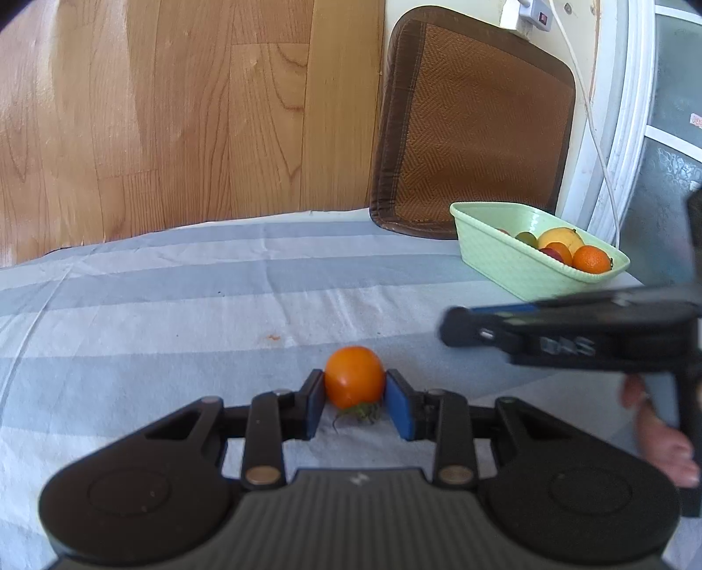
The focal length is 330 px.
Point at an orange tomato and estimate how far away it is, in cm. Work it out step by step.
Position in the image: (354, 377)
Opposite edges: (347, 347), (361, 405)
Span in the image = √((361 - 347)² + (405 - 347)²) = 60 px
Physical span ≈ 2.8 cm
Distance from the camera = focal length × physical span / span in the image = 330 × 2.8 / 60 = 15.4 cm
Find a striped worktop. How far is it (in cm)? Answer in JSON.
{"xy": [176, 307], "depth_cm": 21.5}
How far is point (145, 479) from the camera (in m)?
0.05
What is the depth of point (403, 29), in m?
0.28
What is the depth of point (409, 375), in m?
0.18
